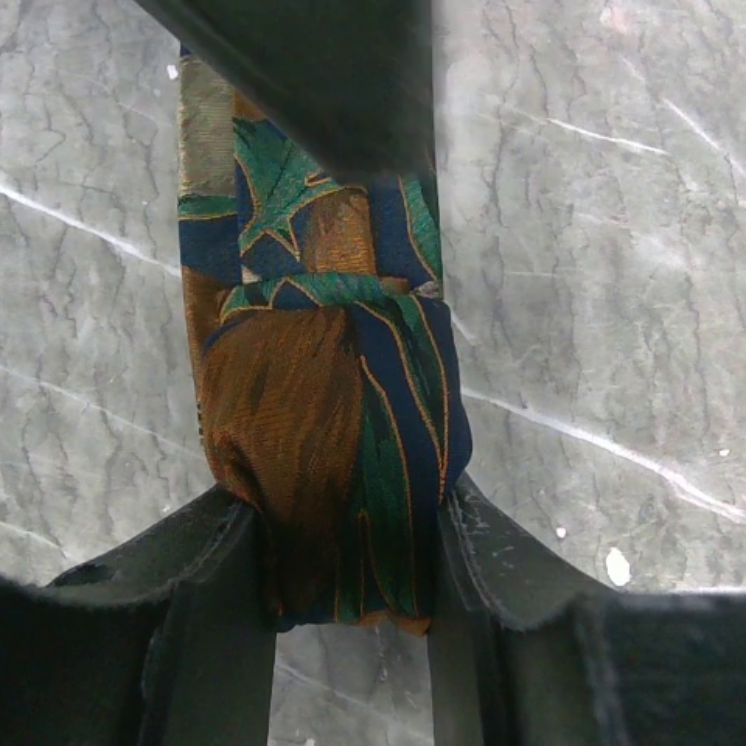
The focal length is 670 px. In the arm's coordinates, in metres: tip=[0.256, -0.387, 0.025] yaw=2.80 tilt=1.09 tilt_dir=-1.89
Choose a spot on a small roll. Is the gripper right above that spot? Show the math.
Small roll: at (331, 403)
Spot straight below the gripper: (362, 455)
Error right in the picture ≈ -0.002 m
Error up in the picture ≈ 0.007 m
Picture right, in the arm's axes = (cos(yaw), sin(yaw)) = (cos(2.80), sin(2.80)) = (-0.942, 0.335)
Picture up, in the arm's axes = (-sin(yaw), cos(yaw)) = (-0.335, -0.942)
Move = error right × picture right + error up × picture up = -0.002 × (-0.942, 0.335) + 0.007 × (-0.335, -0.942) = (0.000, -0.007) m
Target = tip + move = (0.256, -0.387) + (0.000, -0.007) = (0.256, -0.394) m
Distance to move = √(0.000² + (-0.007)²) = 0.007 m
Lined up (within 0.02 m)? 0.007 < 0.02, so yes
